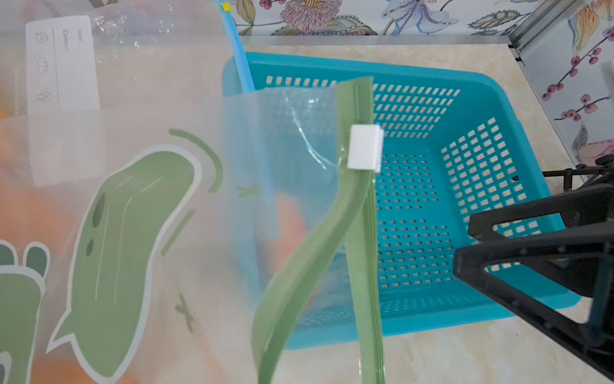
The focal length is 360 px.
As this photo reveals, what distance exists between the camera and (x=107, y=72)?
0.287 metres

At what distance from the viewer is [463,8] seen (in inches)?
26.02

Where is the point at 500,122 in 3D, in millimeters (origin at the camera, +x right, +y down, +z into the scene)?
(226, -77, 470)

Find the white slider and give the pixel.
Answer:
[364, 148]

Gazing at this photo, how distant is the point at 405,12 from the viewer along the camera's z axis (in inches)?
24.21

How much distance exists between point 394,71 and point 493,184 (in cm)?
17.9

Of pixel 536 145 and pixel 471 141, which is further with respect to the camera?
pixel 536 145

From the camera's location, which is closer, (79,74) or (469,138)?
(79,74)

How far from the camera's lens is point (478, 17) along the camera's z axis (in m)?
0.698

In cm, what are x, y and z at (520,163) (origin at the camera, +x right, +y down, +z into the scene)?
(23.8, -2.9, 44.7)

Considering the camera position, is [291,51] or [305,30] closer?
[291,51]

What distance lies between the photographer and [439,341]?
1.414 feet

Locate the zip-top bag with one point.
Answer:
[110,238]

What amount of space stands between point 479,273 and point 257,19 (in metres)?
0.443

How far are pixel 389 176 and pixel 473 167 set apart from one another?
10.2cm

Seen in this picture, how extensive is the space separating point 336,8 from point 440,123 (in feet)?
0.710

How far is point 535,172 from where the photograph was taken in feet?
1.438

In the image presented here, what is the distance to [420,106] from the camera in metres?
0.476

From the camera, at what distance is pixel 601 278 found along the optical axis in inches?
6.76
